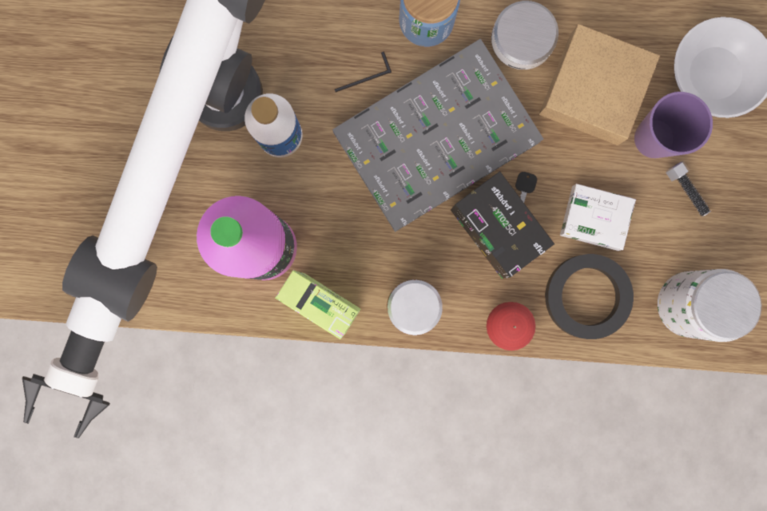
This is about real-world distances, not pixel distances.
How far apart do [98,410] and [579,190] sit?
670 mm

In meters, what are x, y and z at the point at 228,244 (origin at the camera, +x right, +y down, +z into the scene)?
(-0.155, -0.011, 0.929)

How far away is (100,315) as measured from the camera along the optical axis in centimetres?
110.1

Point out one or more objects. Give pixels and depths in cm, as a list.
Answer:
- jar (709,305): 109.9 cm
- key (526,184): 124.2 cm

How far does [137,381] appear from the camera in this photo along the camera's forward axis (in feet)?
7.004

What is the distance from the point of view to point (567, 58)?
119.8cm

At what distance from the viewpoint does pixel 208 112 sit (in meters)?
1.212

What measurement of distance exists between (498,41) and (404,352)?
1.055 metres

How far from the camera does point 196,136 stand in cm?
124.6

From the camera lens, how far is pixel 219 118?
3.977 feet

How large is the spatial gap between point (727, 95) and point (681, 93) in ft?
0.479

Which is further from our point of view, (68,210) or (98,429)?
(98,429)

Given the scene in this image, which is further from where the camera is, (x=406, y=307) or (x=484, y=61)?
(x=484, y=61)

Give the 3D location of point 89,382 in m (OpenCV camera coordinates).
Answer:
(-0.353, 0.153, 1.121)

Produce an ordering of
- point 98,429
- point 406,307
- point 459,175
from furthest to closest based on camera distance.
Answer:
point 98,429 > point 459,175 > point 406,307

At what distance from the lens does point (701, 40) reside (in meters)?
1.241

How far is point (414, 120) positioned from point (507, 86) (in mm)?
131

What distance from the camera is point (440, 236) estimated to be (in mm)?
1242
